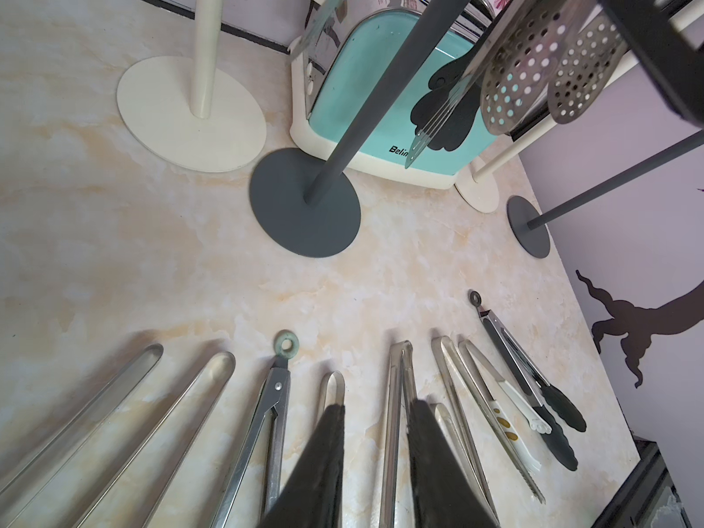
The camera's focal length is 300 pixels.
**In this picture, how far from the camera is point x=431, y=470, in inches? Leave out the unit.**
2.6

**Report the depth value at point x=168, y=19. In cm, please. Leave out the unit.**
34.9

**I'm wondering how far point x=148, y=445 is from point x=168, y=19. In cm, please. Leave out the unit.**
41.3

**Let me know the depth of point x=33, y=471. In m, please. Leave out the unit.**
0.203

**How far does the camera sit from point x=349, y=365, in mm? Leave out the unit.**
323

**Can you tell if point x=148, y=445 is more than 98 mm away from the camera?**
Yes.

